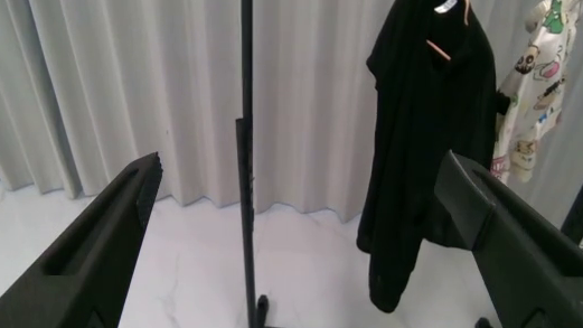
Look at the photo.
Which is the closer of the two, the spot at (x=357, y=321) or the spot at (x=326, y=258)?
The spot at (x=357, y=321).

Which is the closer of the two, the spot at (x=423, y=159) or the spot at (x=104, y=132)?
The spot at (x=423, y=159).

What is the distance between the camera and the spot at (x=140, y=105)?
1.52 m.

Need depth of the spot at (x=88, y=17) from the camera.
1.37 m.

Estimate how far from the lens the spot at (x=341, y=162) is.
1.58 m.

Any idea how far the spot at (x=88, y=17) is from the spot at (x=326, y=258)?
1.32 m.

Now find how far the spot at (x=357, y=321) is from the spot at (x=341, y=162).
0.65 m.

